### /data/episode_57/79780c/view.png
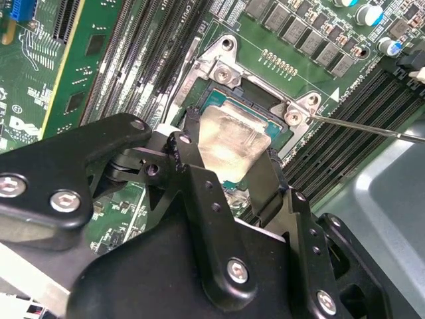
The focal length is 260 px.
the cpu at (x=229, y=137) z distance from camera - 14.4cm
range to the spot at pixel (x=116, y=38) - 12.3cm
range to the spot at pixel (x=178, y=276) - 6.1cm
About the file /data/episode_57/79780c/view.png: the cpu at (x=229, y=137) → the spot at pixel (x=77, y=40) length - 8.3cm
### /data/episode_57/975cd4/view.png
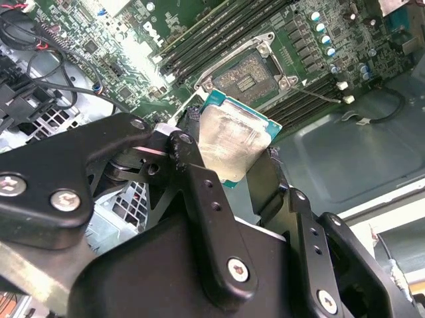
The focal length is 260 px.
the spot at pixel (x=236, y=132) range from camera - 14.3cm
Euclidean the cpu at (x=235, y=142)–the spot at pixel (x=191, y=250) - 8.6cm
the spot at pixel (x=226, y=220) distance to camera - 7.6cm
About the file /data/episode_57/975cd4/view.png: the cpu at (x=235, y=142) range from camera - 14.6cm
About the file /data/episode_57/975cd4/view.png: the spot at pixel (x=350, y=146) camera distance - 26.9cm
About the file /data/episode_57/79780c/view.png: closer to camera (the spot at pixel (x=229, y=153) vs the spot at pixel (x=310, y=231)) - The spot at pixel (x=310, y=231)
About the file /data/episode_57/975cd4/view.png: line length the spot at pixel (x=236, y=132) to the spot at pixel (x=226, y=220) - 7.5cm
